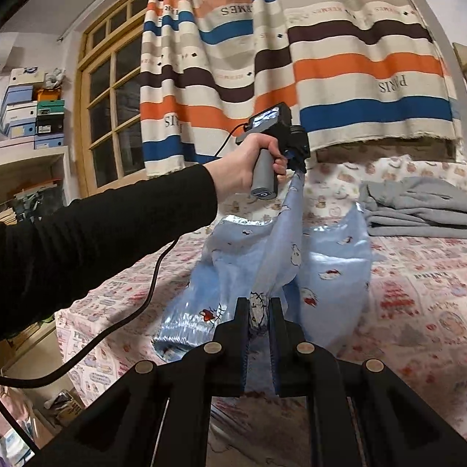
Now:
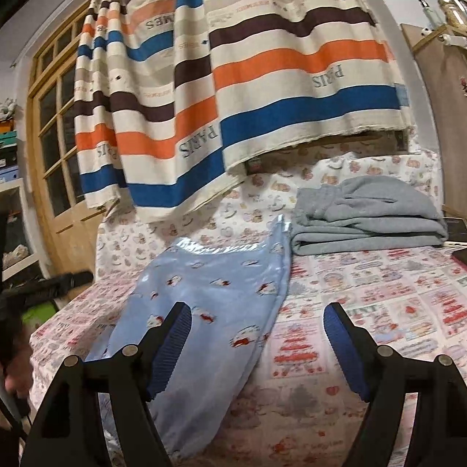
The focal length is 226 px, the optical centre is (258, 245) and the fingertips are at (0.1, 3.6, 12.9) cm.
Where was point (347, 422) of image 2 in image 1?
[449, 348]
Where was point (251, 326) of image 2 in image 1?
[357, 278]
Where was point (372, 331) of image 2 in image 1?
[450, 287]
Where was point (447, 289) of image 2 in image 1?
out of view
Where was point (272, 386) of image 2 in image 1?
[383, 326]
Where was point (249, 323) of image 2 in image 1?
[353, 277]
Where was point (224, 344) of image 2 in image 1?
[338, 292]
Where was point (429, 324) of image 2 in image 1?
out of view
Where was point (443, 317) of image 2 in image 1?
out of view
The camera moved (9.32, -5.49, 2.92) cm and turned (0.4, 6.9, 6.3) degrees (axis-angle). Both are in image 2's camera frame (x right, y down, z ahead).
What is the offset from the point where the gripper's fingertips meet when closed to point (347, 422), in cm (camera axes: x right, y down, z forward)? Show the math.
In image 1: (449, 348)
Lens distortion: too large to triangulate
Depth by eye ≈ 11.3 cm
Right of the camera ≈ 6.3 cm
Down from the camera ≈ 12.5 cm
Offset = (right, down, depth) - fingertips = (6.3, 12.5, 11.3) - (0.1, 3.6, 12.9) = (6.2, 8.9, -1.6) cm
Between the fingers? no
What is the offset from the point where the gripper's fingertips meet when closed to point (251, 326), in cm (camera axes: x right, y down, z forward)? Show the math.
In image 1: (357, 278)
Lens distortion: too large to triangulate
Depth by eye ≈ 22.2 cm
Right of the camera ≈ -0.7 cm
Down from the camera ≈ 8.3 cm
Offset = (right, down, depth) - fingertips = (-0.7, 8.3, 22.2) - (0.1, 3.6, 12.9) = (-0.8, 4.7, 9.3) cm
Between the fingers? no
